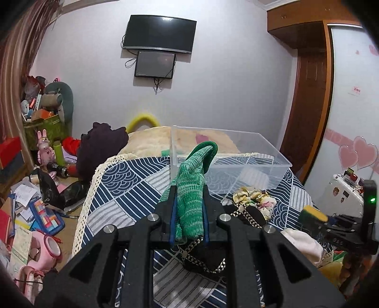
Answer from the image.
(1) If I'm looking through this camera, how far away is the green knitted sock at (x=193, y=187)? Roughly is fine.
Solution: Around 11 cm
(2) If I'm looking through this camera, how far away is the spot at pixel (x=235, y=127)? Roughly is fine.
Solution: Around 188 cm
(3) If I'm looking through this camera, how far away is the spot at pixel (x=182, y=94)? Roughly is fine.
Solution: Around 152 cm
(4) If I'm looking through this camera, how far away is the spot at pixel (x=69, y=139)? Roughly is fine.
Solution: Around 80 cm
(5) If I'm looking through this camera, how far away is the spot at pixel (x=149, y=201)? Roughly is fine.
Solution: Around 24 cm
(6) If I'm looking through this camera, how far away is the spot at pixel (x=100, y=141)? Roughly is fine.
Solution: Around 65 cm
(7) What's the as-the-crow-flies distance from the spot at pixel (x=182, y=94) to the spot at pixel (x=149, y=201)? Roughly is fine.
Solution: Around 148 cm
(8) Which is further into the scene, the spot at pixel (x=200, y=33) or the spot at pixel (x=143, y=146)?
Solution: The spot at pixel (x=200, y=33)
